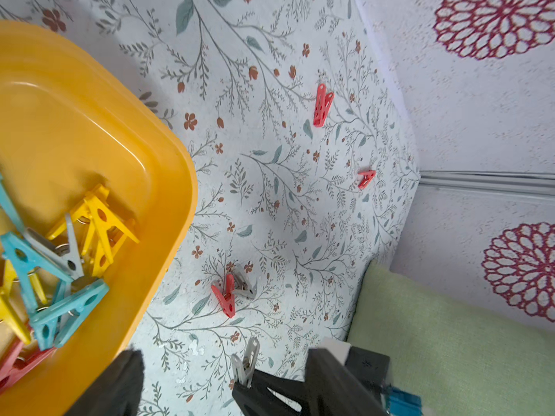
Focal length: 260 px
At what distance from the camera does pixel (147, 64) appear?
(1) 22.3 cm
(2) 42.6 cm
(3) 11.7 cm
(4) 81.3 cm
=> 1
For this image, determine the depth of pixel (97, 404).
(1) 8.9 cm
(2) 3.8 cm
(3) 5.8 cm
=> 3
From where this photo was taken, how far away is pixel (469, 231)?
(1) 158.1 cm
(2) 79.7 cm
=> 2
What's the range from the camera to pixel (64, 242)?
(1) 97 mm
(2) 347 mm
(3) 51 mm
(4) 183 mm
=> 4
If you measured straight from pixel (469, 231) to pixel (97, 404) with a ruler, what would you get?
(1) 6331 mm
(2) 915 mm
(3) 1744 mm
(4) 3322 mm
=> 2
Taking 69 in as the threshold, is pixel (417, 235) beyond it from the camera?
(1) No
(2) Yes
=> 1
